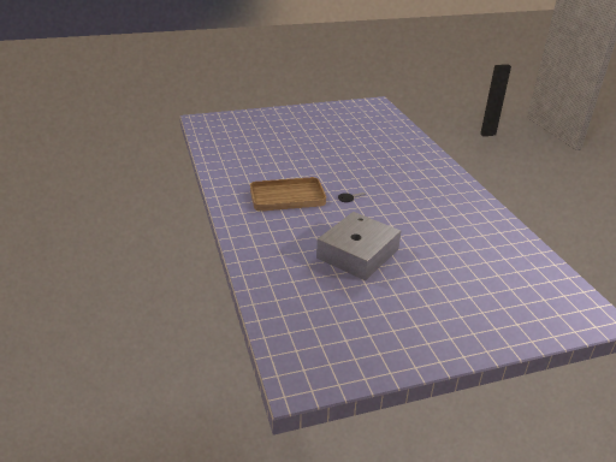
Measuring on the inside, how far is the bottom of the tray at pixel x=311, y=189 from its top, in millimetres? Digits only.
11
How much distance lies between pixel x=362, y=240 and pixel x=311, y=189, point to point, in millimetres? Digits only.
225
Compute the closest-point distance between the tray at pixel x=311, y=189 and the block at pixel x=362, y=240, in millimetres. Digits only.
88
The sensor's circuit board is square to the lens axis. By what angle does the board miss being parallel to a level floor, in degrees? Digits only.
56
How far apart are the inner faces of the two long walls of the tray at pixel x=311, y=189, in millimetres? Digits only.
78
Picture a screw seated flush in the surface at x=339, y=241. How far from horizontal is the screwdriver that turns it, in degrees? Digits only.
88
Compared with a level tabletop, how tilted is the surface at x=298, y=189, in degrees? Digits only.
2
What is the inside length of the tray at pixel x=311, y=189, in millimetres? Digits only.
124
